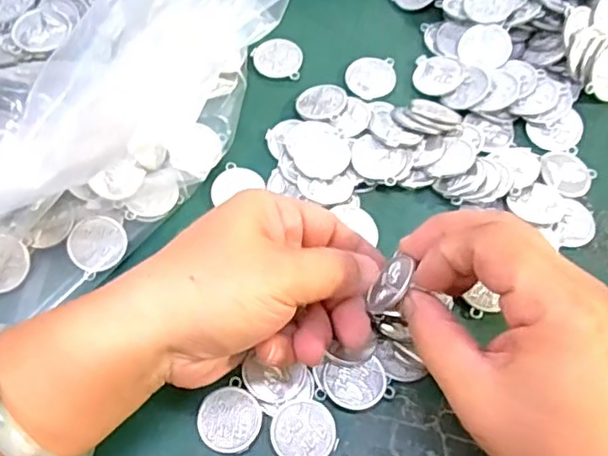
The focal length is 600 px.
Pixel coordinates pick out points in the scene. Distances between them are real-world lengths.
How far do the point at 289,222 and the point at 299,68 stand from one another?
149 mm

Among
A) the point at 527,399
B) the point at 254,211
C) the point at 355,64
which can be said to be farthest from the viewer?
the point at 355,64

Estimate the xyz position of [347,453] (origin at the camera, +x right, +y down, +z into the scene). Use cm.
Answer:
(2.0, 10.3, 27.1)

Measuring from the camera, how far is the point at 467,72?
0.36m

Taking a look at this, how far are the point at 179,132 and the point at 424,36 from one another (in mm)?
167

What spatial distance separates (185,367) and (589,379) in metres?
0.14

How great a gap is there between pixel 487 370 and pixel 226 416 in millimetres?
120

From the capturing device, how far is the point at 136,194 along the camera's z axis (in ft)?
1.04

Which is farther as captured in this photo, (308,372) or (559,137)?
(559,137)

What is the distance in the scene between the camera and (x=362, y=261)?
263 mm

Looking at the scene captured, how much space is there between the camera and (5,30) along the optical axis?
1.018 ft

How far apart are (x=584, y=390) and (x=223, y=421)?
151 millimetres

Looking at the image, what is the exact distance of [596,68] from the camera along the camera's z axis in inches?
14.13

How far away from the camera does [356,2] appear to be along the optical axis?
0.40 meters

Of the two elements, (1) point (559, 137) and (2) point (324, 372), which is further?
(1) point (559, 137)

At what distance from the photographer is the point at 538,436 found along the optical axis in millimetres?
214

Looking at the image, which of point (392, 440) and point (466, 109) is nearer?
point (392, 440)

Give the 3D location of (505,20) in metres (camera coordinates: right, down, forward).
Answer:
(0.118, -0.122, 0.369)

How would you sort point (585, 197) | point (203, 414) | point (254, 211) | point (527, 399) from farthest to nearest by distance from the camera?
point (585, 197), point (203, 414), point (254, 211), point (527, 399)

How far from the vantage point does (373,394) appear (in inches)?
10.99

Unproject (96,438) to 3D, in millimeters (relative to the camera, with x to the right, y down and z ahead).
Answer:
(-85, 86, 239)

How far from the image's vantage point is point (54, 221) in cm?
31.1

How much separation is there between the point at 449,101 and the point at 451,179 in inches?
2.22
